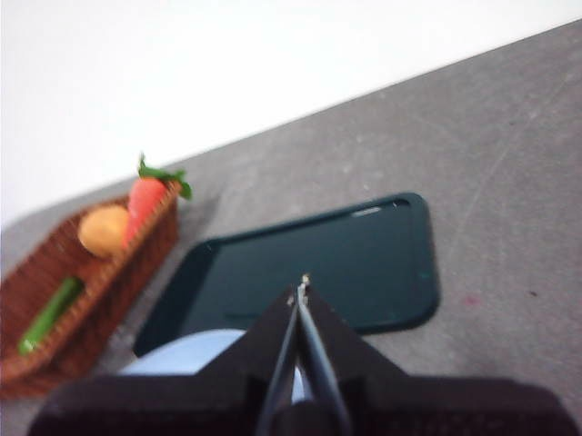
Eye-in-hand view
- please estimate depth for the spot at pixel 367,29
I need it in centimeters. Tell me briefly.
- The spot at pixel 367,29 sits about 66.5 centimeters away.
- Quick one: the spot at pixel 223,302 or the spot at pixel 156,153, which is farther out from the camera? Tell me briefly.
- The spot at pixel 156,153 is more distant.
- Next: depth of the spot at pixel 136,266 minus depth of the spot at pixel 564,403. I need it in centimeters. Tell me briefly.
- I'd say 22.9 centimeters.
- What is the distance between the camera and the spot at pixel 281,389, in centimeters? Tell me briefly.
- About 9.5 centimeters.
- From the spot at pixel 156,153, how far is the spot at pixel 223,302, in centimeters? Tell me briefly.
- Looks like 55.1 centimeters.
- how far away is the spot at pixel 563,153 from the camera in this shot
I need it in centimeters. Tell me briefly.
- Approximately 36.8 centimeters.
